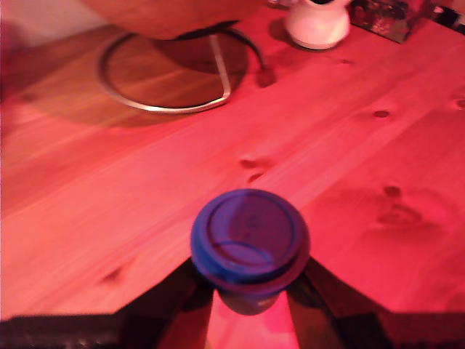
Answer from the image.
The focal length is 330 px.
Q1. narrower than 2.2 centimetres, the dark blue coffee capsule at 248,243?
A1. No

Q2. What's the z-distance of the wooden table at 378,145 from the camera?
A2. About 32.0 centimetres

Q3. How much distance separates the camera from the dark blue coffee capsule at 248,243?
A3. About 9.0 centimetres

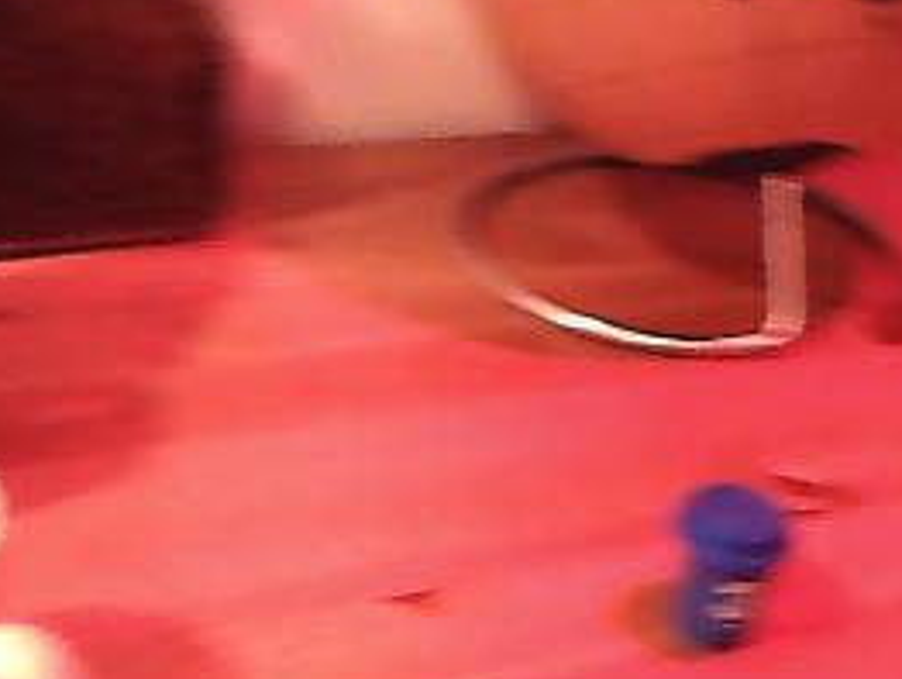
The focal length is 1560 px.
Q4. narrower than 1.2 centimetres, the capsule at 731,563?
A4. No

Q5. What's the z-distance of the capsule at 731,563 from the camera?
A5. About 42.9 centimetres

